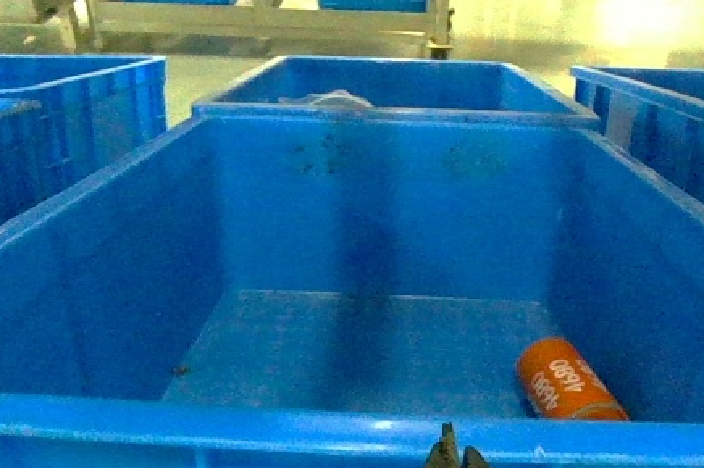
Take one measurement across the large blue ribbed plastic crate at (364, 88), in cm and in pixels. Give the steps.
True span ≈ 34.5 cm
Edge pixels: (230, 83), (566, 96)
Span in the image = √((566 - 230)² + (96 - 83)²) = 336 px
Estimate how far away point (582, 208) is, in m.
0.495
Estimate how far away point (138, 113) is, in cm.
87.6
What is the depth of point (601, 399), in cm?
38.2
